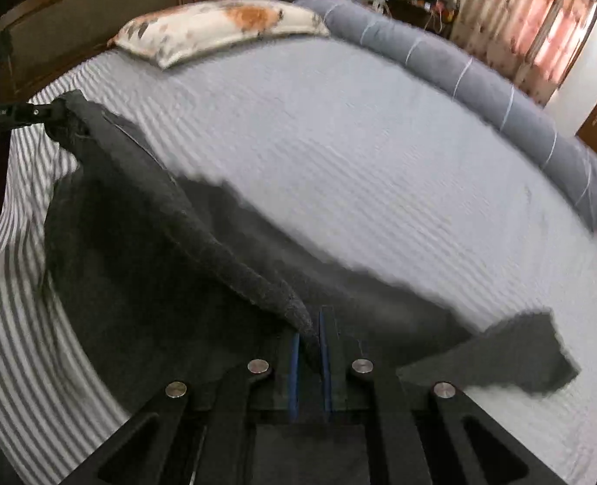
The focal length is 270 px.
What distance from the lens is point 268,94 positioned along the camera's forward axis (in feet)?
1.473

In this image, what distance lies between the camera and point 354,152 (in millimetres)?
395

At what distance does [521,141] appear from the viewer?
609 millimetres

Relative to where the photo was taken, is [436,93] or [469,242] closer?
[469,242]

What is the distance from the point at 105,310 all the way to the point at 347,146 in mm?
388

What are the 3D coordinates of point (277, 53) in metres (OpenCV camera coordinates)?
(-0.063, -0.510, 0.586)

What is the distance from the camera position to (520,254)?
358 mm

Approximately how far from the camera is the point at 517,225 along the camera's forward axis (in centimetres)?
40.0

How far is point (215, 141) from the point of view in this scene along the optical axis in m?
0.356

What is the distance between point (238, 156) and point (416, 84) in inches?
25.85

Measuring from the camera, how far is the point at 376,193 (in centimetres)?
35.6

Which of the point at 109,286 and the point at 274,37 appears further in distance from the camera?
the point at 274,37

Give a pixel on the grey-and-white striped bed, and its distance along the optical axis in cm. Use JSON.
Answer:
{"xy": [356, 146], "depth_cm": 40.5}

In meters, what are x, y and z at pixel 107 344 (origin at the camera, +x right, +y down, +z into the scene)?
(-0.161, 0.084, 0.169)

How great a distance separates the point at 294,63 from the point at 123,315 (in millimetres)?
646

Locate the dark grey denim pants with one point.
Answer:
(139, 255)

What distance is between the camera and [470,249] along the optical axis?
13.22 inches

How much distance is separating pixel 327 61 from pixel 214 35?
1.023ft

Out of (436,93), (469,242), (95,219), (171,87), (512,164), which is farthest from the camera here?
(436,93)
